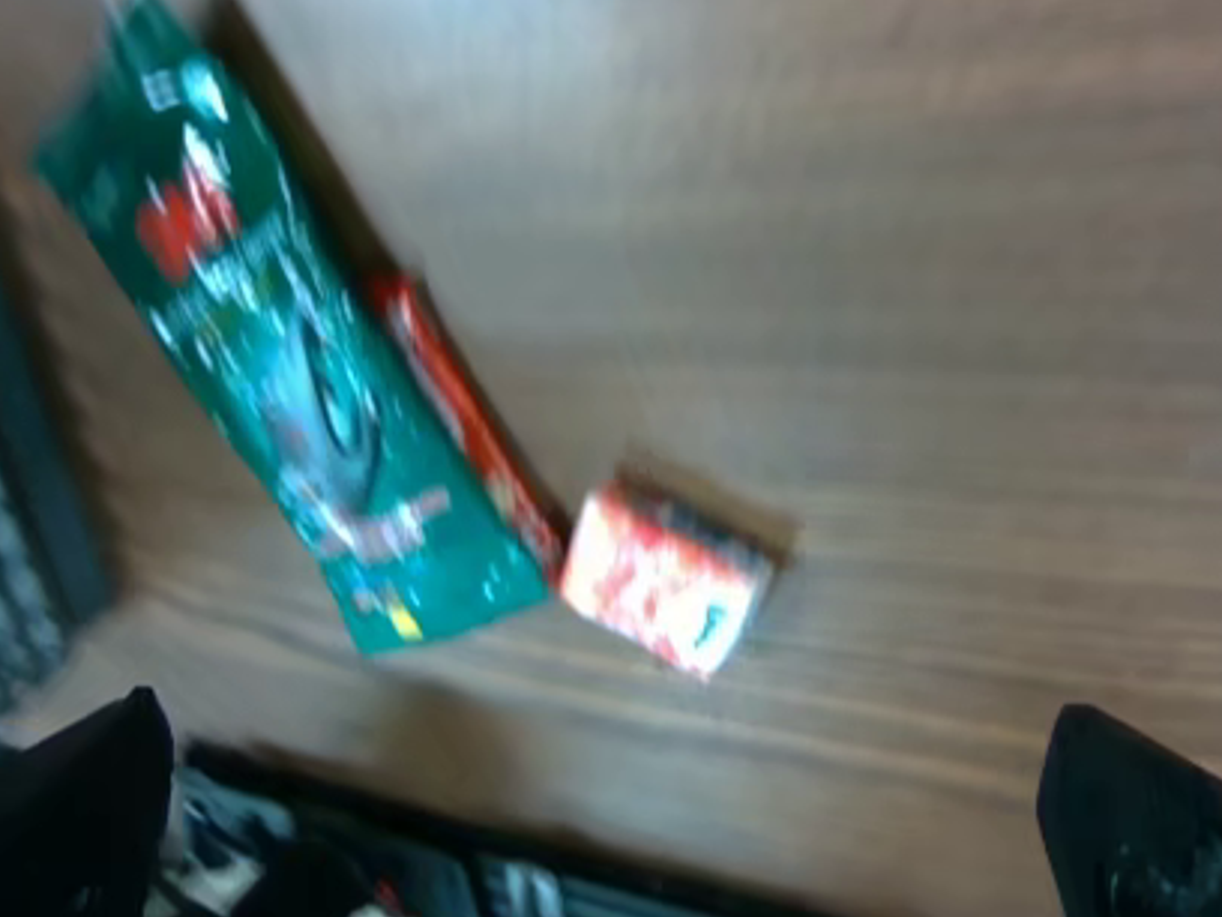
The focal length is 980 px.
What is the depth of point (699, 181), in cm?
32.5
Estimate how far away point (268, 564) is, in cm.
51.4
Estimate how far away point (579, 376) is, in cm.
37.8
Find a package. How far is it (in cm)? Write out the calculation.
Pixel: (157, 160)
Endpoints: (100, 69), (471, 624)
Size in the image = sqrt((471 - 100)^2 + (624 - 69)^2) = 668 px
Real size: about 28.2 cm
Depth = focal length * real size / size in the image = 980 * 28.2 / 668 = 41.4 cm
